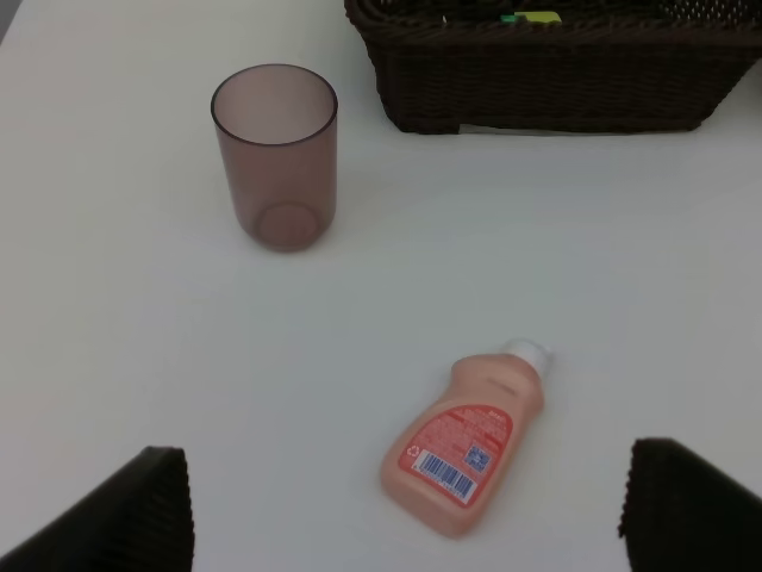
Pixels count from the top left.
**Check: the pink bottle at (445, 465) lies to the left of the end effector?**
No.

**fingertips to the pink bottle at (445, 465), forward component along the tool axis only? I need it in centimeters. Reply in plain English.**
The fingertips would come level with the pink bottle at (445, 465) after a forward move of 19 cm.

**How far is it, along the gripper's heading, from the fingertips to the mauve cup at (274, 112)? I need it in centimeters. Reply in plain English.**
Looking down the gripper's axis, the fingertips are behind the mauve cup at (274, 112) by 35 cm.

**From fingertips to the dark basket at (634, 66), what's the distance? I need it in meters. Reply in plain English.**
From the end effector fingertips to the dark basket at (634, 66) it is 0.42 m.

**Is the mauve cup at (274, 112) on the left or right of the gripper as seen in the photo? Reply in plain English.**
To grasp the mauve cup at (274, 112), the jaws have to slide left.

